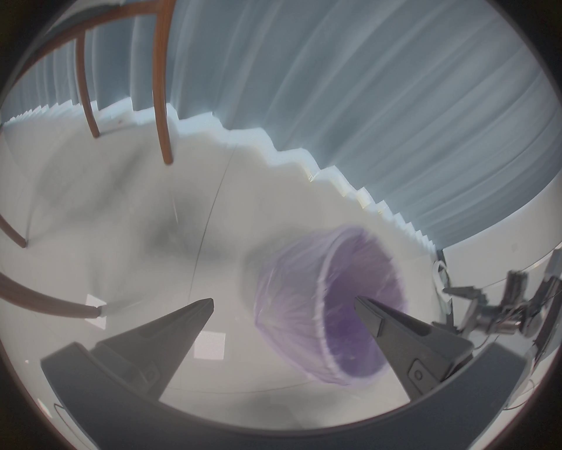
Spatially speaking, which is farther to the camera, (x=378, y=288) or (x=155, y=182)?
(x=155, y=182)

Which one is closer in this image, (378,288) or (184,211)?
(378,288)

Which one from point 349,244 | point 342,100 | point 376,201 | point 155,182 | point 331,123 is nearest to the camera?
point 349,244

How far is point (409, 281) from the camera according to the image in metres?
0.73

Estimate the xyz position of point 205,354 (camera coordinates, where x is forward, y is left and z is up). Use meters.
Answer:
(0.241, 0.160, -0.274)

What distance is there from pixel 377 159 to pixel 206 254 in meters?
0.71

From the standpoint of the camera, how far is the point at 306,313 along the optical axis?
0.15 metres

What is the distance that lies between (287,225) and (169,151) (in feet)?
1.32

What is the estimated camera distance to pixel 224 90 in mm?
376

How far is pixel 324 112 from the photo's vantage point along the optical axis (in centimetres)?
45.1

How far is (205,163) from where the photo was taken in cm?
41.3

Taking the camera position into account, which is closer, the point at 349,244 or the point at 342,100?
the point at 349,244

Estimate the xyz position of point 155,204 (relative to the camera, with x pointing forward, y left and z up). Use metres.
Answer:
(0.308, 0.311, 0.050)

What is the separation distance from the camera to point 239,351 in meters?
0.27

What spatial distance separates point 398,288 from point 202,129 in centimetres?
72.1

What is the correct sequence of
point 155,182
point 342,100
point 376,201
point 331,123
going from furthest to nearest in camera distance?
1. point 376,201
2. point 331,123
3. point 342,100
4. point 155,182

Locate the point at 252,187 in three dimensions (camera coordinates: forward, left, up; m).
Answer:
(0.460, 0.088, 0.117)

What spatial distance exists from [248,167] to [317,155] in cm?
31.0

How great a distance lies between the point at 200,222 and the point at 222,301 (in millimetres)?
194

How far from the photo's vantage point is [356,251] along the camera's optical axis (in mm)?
255

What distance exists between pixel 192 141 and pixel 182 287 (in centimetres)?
44.3

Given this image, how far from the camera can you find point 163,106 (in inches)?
8.50

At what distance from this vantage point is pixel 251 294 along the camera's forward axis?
13.44 inches
